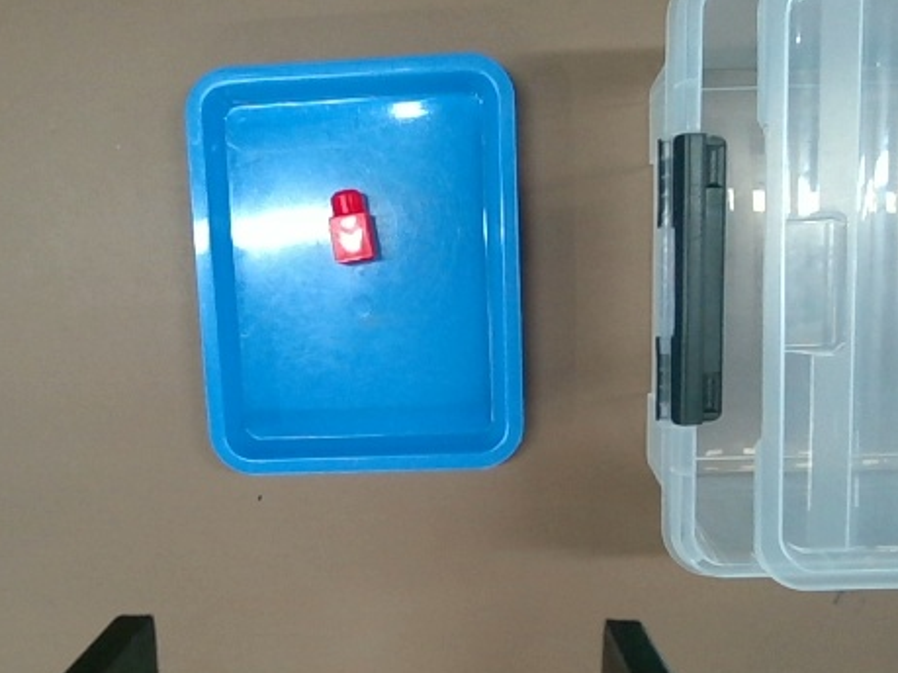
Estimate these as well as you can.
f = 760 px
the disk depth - disk not visible
black latch in frame - true
